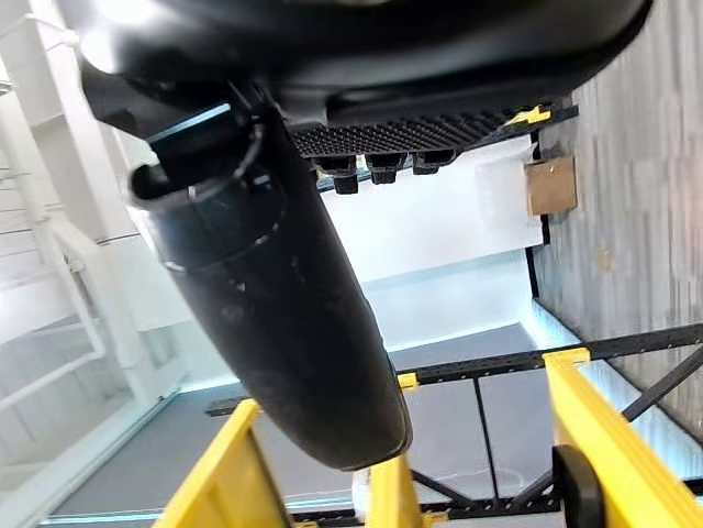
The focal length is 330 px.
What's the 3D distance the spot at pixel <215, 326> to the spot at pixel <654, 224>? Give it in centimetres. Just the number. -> 141.3
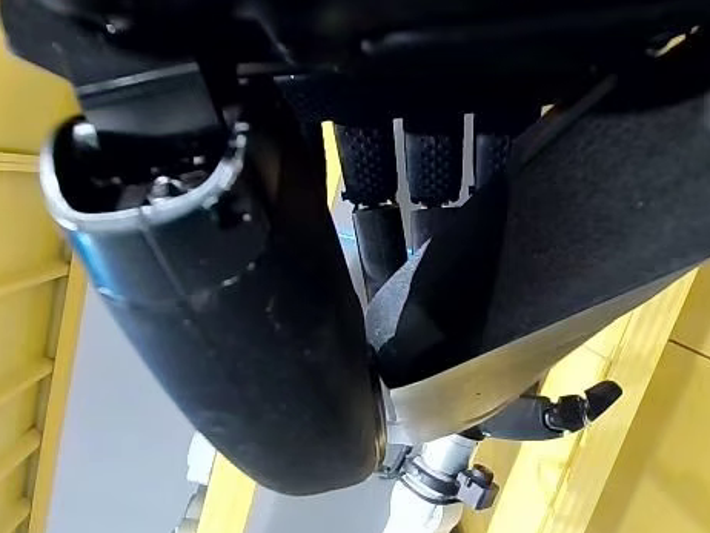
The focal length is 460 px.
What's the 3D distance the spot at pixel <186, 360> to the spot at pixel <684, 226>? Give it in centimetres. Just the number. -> 7.7
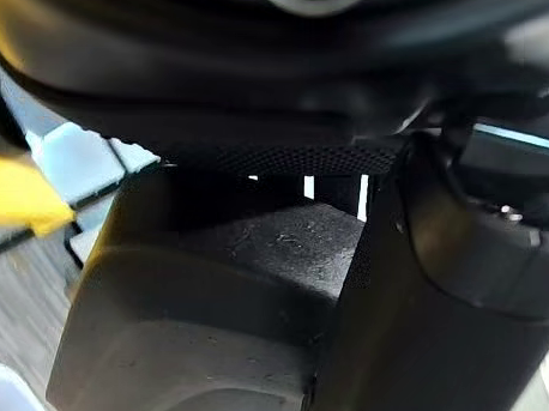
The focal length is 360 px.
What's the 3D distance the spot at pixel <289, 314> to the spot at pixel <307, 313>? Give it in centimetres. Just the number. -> 0.5
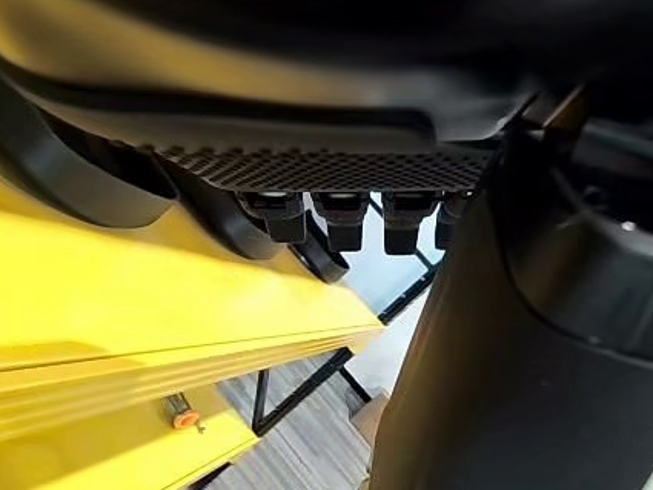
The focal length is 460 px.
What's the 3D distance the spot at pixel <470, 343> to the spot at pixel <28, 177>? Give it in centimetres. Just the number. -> 33.9
